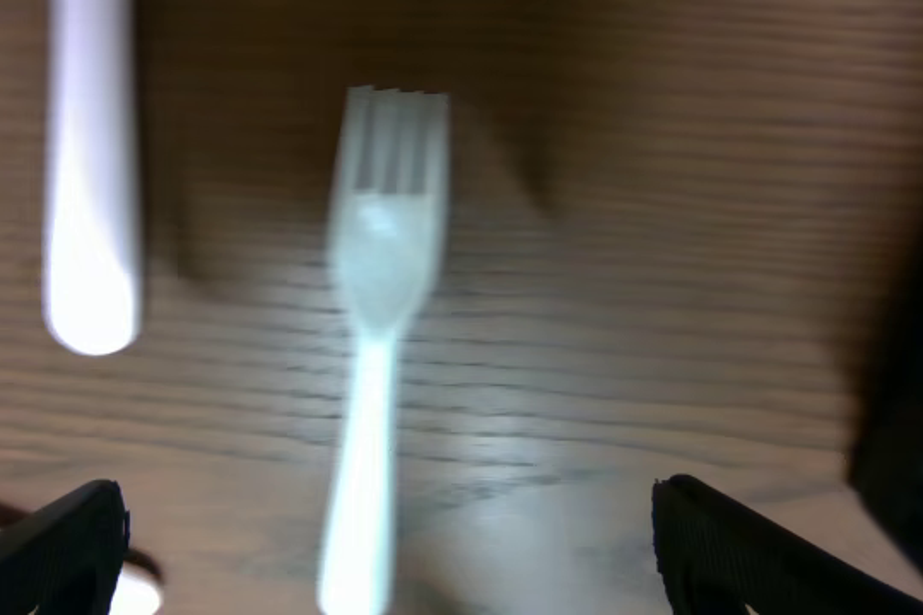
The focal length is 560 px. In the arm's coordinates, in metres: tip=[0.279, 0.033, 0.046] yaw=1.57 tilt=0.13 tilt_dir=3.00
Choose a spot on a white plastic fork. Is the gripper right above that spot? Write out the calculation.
White plastic fork: at (390, 188)
Going straight down, the gripper lands at: (393, 361)
Error right in the picture: about -0.001 m
Error up in the picture: about 0.047 m
Picture right, in the arm's axes = (cos(yaw), sin(yaw)) = (cos(1.57), sin(1.57)) = (0.001, 1.000)
Picture up, in the arm's axes = (-sin(yaw), cos(yaw)) = (-1.000, 0.001)
Move = error right * picture right + error up * picture up = -0.001 * (0.001, 1.000) + 0.047 * (-1.000, 0.001) = (-0.047, -0.001) m
New position = tip + move = (0.279, 0.033) + (-0.047, -0.001) = (0.232, 0.032) m
Distance to move = sqrt((-0.047)^2 + (-0.001)^2) = 0.047 m
Lined up (within 0.02 m)? 0.047 >= 0.02, so no
